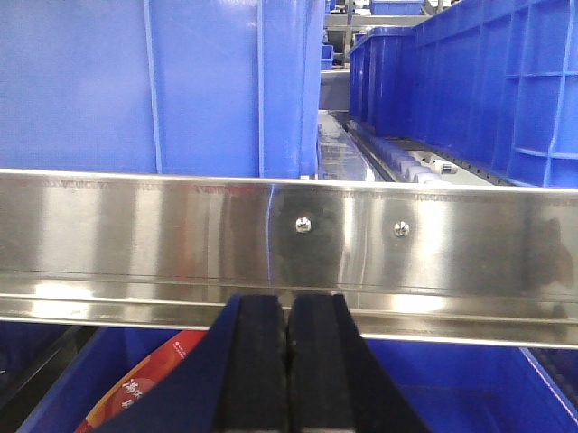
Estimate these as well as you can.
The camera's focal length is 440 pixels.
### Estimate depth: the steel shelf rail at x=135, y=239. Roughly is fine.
about 0.28 m

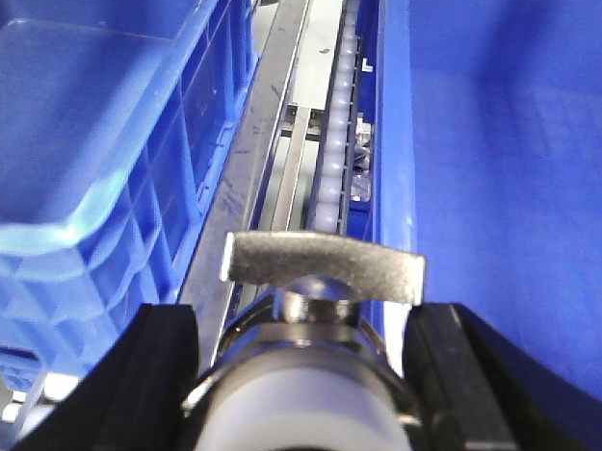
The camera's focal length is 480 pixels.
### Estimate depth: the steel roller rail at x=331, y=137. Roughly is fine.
about 0.51 m

